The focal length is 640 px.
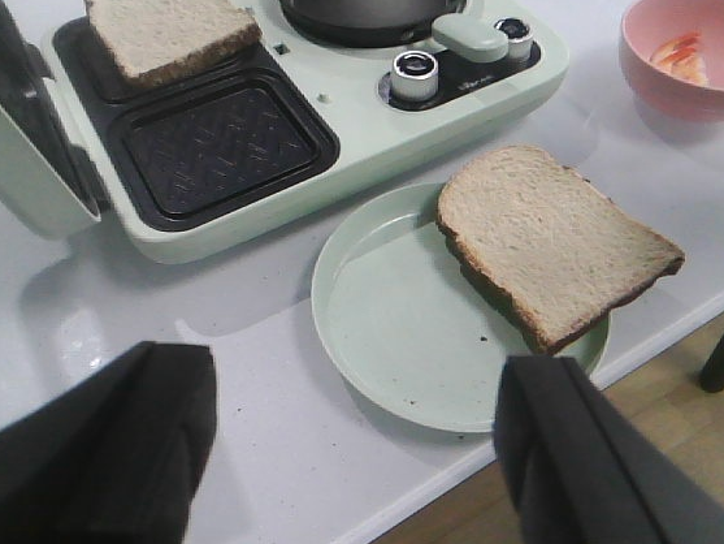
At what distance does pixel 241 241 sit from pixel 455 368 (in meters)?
0.159

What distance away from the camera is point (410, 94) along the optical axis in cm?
43.9

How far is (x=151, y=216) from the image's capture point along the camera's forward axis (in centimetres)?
39.0

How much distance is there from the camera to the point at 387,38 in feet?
1.568

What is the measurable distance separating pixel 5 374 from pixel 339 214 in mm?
237

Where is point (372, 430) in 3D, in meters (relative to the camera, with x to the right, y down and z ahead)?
(0.006, 0.091, 0.372)

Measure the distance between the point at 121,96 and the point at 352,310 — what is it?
0.746ft

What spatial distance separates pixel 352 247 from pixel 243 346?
9.8 cm

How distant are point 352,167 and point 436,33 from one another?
120 millimetres

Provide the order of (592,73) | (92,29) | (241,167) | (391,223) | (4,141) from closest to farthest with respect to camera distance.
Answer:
1. (4,141)
2. (241,167)
3. (391,223)
4. (92,29)
5. (592,73)

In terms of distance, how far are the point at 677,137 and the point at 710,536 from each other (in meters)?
0.501

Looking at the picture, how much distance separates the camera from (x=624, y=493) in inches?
3.10

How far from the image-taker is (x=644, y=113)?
0.521m

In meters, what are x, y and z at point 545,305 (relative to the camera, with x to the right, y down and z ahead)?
(0.108, 0.019, 0.379)

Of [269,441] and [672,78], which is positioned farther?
[672,78]

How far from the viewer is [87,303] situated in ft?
1.389

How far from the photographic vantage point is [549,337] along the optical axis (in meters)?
0.366

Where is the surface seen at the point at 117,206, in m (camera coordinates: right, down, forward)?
(-0.151, -0.041, 0.394)

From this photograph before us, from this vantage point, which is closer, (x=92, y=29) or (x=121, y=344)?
(x=121, y=344)

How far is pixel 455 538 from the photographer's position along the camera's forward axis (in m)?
1.066

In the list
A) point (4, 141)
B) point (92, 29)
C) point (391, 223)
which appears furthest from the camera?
point (92, 29)

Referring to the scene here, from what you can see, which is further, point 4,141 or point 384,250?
point 384,250

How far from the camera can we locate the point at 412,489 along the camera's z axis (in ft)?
1.159
